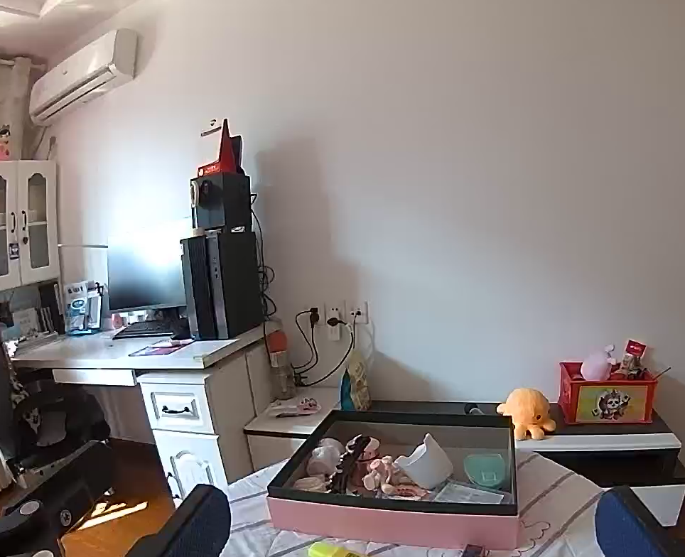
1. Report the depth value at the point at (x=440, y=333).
160.4 centimetres
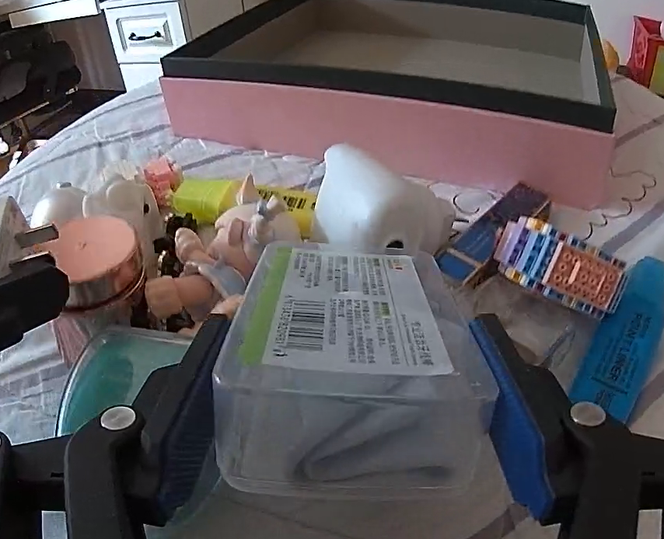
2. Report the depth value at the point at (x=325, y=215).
19.0 centimetres
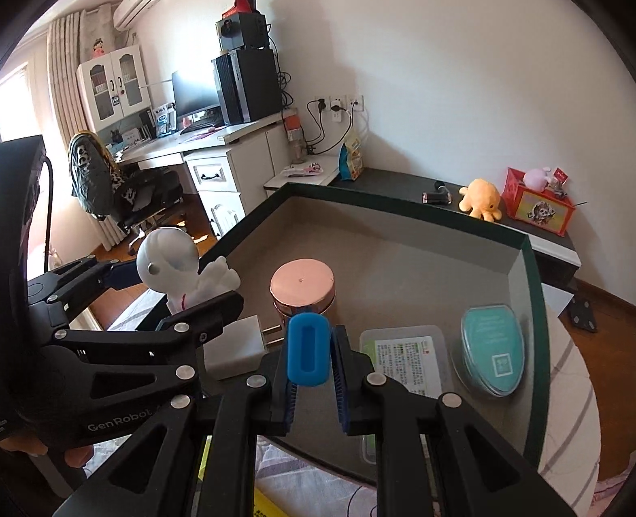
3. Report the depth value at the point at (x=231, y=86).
87.6 centimetres
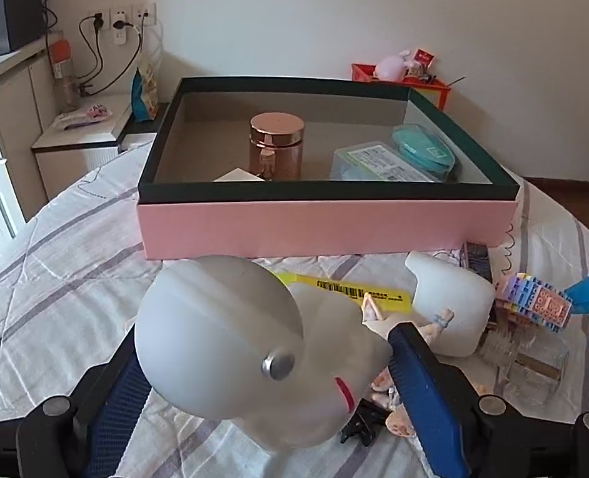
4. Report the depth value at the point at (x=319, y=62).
135.4 centimetres
